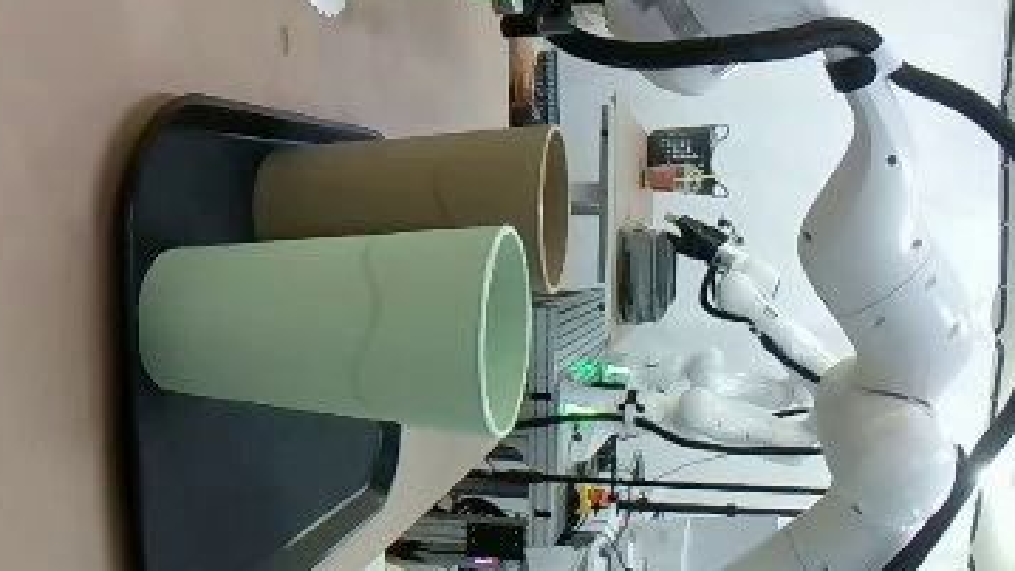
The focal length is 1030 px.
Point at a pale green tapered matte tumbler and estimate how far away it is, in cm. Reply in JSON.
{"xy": [402, 329], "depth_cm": 37.0}
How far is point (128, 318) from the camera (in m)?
0.408
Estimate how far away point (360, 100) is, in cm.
68.0
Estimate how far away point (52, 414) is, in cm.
37.0
